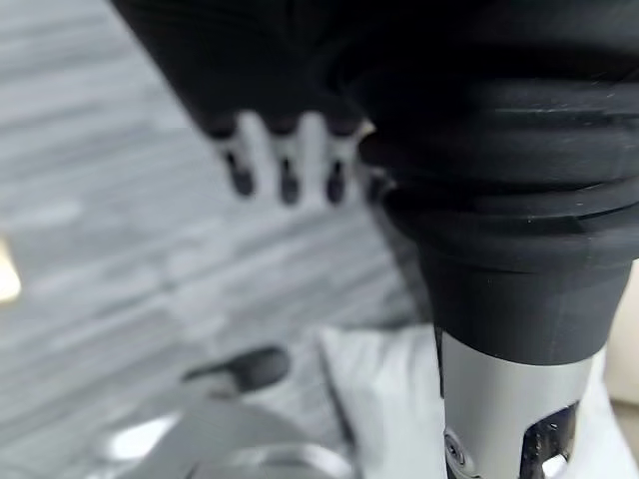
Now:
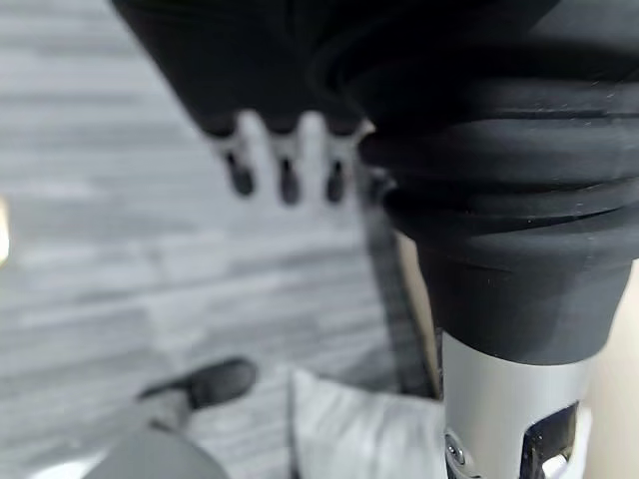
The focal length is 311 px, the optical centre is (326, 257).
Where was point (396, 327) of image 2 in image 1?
[408, 269]
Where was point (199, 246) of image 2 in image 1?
[198, 237]
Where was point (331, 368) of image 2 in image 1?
[354, 319]
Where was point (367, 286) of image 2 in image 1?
[369, 237]
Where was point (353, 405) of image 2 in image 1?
[381, 345]
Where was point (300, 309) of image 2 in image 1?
[310, 273]
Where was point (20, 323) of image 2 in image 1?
[52, 349]
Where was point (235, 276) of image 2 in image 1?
[241, 257]
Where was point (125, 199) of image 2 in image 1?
[113, 207]
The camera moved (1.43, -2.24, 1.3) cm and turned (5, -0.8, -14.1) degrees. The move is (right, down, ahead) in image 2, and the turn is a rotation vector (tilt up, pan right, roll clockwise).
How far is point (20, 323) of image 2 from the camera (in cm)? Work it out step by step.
Match in image 1: (52, 349)
Lens distortion: small
With the camera's turn undone = (52, 349) rotated by (-5, 0.8, 14.1) degrees = (37, 307)
Shift in x = 37 − 20 = 17 px
Pixels from centre = 37 − 326 = -289 px
Depth = (focal length × move right − pixels from centre × move ahead) ÷ shift = (311 × 1.43 − (-289) × 1.3) ÷ 17 = (444.73 − (-375.7)) ÷ 17 = 820.43 ÷ 17 = 48.3 cm
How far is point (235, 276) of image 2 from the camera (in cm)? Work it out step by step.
Match in image 1: (241, 257)
Lens distortion: small
With the camera's turn undone = (241, 257) rotated by (-5, 0.8, 14.1) degrees = (245, 264)
Shift in y = 264 − 276 = -12 px
Pixels from centre = 264 − 257 = 7 px
Depth = (focal length × move down − pixels from centre × move ahead) ÷ shift = (311 × (-2.24) − 7 × 1.3) ÷ (-12) = (-696.64 − 9.1) ÷ (-12) = -705.74 ÷ (-12) = 58.8 cm
